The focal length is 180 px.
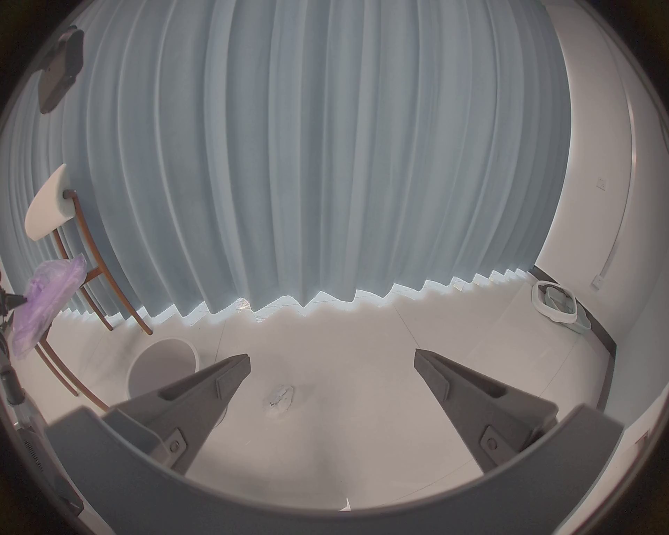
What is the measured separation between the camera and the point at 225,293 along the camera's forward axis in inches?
28.32

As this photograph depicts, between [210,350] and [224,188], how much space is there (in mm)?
592

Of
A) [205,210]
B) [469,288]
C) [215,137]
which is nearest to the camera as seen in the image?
[215,137]

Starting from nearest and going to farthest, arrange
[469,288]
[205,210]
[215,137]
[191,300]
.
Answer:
[215,137], [205,210], [191,300], [469,288]

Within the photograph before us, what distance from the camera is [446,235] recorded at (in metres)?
0.707

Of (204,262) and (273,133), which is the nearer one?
(273,133)

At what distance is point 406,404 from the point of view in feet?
1.471

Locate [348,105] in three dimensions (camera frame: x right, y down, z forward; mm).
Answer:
(44, -455, 399)

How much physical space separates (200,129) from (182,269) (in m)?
0.542

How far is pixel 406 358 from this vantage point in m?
0.588

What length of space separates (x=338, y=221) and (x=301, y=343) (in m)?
0.476

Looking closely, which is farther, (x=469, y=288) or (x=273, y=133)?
(x=469, y=288)

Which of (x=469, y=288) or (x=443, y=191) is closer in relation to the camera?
(x=443, y=191)

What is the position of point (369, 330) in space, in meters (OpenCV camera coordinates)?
(0.150, 0.255, 0.706)

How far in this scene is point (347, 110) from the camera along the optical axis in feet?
1.341

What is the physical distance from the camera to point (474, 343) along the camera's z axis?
612 mm

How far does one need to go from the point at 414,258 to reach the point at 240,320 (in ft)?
2.674

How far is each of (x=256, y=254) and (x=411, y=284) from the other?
2.369 ft

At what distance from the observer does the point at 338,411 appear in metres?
0.445

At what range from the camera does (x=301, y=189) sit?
20.20 inches

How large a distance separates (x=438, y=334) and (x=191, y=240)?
3.353 ft

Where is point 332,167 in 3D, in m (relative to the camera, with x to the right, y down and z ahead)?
(-0.002, -0.313, 0.520)

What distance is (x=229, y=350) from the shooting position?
603 millimetres
